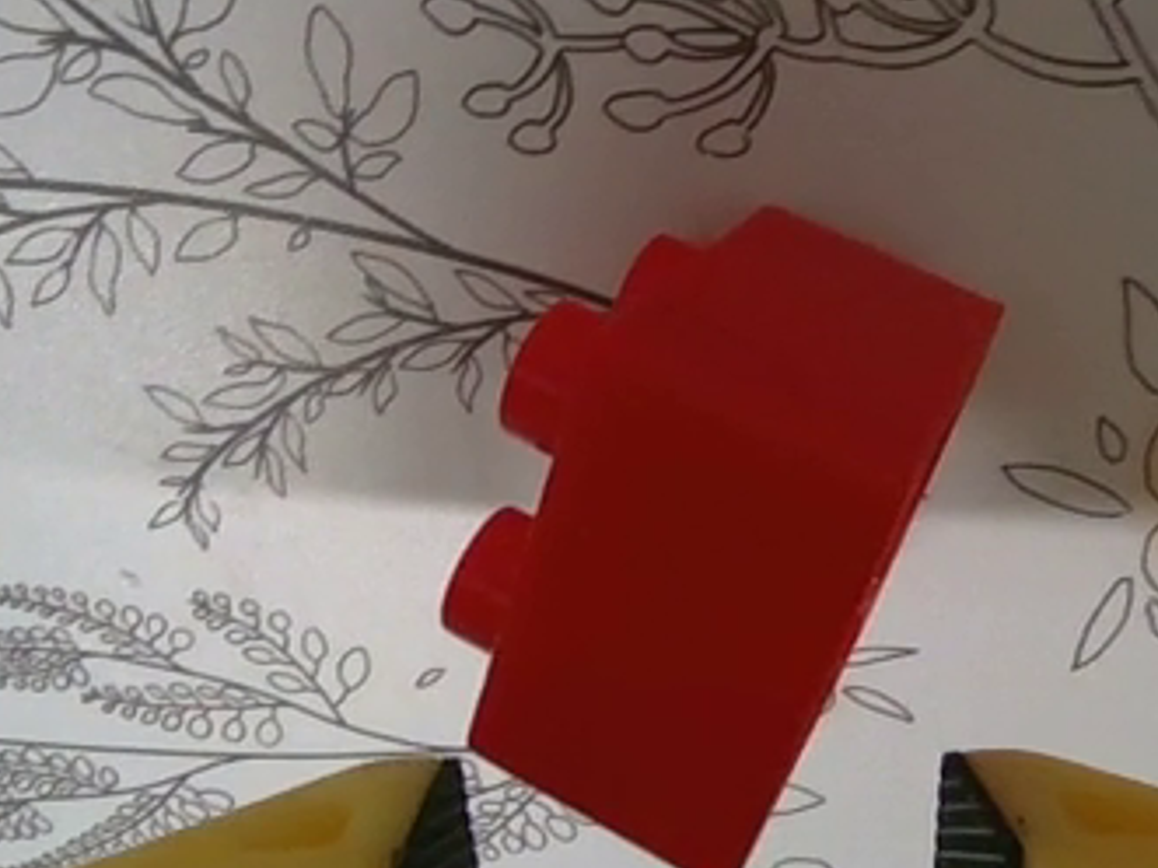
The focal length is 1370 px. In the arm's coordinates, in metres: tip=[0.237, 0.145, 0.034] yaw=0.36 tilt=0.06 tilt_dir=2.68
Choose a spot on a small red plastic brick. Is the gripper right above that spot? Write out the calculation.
Small red plastic brick: pixel (739, 428)
Where the gripper would land: (710, 816)
Error right in the image ≈ 0.002 m
Error up in the image ≈ 0.030 m
Image right, in the arm's axes = (cos(yaw), sin(yaw)) = (cos(0.36), sin(0.36)) = (0.936, 0.352)
Image up, in the arm's axes = (-sin(yaw), cos(yaw)) = (-0.352, 0.936)
Move = error right × image right + error up × image up = 0.002 × (0.936, 0.352) + 0.030 × (-0.352, 0.936) = (-0.009, 0.029) m
New position = tip + move = (0.237, 0.145) + (-0.009, 0.029) = (0.228, 0.174) m
Length of the move = √((-0.009)² + 0.029²) = 0.030 m
Lined up (within 0.02 m)? 0.030 ≥ 0.02, so no
